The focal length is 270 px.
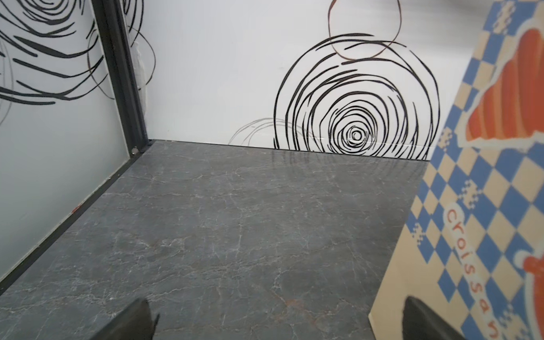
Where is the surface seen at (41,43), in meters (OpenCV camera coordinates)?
(-0.293, -0.151, 0.338)

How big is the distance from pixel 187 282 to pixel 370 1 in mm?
459

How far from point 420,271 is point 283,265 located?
5.77 inches

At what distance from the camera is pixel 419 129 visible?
50.3 centimetres

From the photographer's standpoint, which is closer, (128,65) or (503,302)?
(503,302)

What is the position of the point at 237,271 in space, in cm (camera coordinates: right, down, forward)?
(-3.4, 9.6, 27.6)

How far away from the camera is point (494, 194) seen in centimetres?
10.8

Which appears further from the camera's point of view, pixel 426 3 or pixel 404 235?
pixel 426 3

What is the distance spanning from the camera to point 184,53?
1.590 feet

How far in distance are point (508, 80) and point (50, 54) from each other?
47.3cm

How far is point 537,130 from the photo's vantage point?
0.09 m

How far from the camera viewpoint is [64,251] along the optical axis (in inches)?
11.37

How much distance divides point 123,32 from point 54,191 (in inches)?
10.22

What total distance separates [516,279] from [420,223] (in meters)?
0.07

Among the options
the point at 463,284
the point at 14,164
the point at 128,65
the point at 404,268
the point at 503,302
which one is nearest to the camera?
the point at 503,302

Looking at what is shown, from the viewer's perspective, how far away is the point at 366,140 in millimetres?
521

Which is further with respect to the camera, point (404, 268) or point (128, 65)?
point (128, 65)

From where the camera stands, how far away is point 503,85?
10.6 centimetres

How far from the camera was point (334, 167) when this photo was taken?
17.64 inches

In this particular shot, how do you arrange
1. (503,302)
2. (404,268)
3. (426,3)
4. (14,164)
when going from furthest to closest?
(426,3), (14,164), (404,268), (503,302)

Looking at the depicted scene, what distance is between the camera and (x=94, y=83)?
1.413 ft

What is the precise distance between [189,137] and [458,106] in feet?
1.62

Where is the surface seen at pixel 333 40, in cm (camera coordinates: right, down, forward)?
(10.8, -21.2, 45.1)
